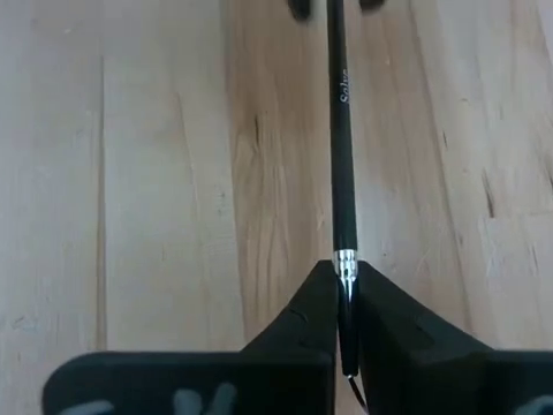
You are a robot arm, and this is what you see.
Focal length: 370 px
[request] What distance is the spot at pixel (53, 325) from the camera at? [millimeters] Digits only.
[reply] 127
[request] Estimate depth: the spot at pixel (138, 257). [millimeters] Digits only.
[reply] 131
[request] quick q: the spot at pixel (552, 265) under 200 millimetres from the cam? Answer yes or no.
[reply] yes
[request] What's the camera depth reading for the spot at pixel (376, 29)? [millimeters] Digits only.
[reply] 147
